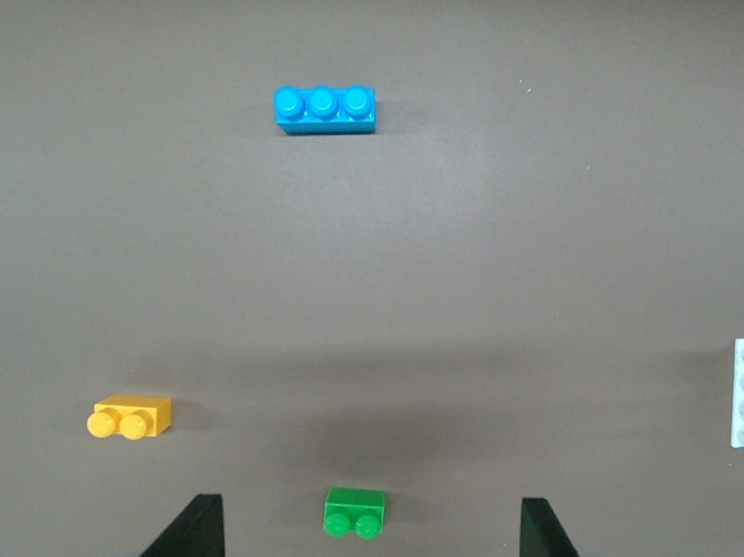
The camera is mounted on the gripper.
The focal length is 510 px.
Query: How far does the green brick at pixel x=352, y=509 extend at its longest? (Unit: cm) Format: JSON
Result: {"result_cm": 6.3}
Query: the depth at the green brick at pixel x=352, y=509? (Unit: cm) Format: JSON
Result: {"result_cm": 53.1}
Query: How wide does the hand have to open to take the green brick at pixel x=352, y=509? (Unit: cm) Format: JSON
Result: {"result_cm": 4.3}
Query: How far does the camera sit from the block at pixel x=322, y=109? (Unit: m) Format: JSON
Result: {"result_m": 0.461}
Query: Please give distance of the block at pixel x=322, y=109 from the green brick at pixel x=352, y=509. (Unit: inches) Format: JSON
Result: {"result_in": 15.8}
